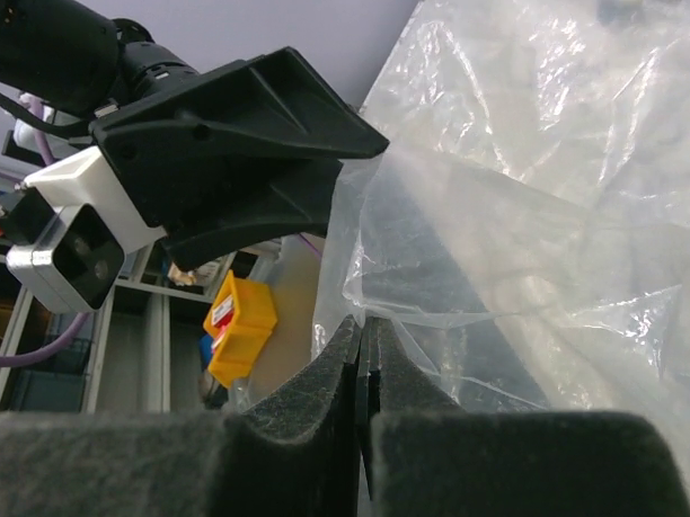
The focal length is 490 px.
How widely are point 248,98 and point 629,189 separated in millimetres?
288

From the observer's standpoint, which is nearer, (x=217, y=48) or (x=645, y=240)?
(x=645, y=240)

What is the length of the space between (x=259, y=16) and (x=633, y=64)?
20.40 inches

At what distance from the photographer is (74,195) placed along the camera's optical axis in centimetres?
23.9

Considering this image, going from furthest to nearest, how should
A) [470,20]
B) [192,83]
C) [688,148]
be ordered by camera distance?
[470,20], [688,148], [192,83]

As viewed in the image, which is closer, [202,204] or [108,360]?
[202,204]

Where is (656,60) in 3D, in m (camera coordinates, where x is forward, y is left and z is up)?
(0.356, -0.242, 0.154)

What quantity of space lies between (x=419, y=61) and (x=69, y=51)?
49.9cm

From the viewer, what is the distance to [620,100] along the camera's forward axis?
37.6 centimetres

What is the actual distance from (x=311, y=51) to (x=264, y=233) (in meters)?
0.58

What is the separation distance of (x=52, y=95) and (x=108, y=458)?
289 mm

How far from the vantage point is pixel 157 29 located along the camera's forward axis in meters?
0.69

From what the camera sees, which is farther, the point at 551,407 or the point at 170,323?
the point at 170,323

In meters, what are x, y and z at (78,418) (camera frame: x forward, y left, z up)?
(0.036, 0.019, -0.011)

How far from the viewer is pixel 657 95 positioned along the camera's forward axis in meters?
0.35

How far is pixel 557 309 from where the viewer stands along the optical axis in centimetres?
38.1

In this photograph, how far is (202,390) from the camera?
2783mm

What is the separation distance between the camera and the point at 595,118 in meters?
0.39

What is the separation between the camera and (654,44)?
1.182 feet

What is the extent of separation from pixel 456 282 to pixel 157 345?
239.6 cm

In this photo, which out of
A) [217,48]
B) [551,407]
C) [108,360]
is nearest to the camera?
[551,407]

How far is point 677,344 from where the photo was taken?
0.978ft

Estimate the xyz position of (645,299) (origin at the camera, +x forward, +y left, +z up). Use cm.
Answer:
(32.3, -21.1, -2.9)
